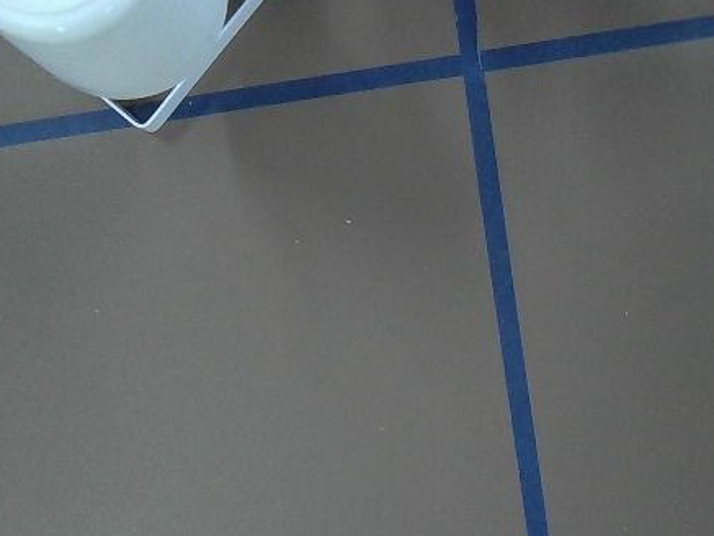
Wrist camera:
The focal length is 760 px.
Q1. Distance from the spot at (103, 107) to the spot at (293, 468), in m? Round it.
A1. About 0.20 meters apart.

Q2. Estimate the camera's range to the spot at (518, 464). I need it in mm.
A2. Close to 371 millimeters.

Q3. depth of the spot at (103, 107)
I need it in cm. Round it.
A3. That's 37 centimeters.

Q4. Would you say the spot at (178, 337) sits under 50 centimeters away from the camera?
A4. Yep.

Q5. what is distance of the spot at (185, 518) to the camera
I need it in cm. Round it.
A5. The spot at (185, 518) sits about 38 centimeters away.

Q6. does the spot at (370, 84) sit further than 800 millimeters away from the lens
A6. Nope.

